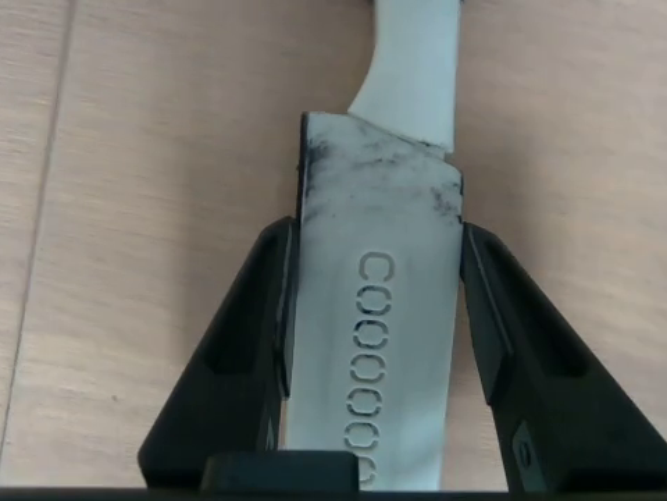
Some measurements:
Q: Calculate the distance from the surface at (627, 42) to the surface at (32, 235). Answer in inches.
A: 7.9
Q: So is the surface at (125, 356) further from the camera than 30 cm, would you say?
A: no
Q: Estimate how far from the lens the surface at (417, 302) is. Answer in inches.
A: 4.9
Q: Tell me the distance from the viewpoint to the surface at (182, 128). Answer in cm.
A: 14.3
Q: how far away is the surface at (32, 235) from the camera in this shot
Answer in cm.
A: 13.9
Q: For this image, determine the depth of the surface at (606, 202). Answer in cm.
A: 14.3
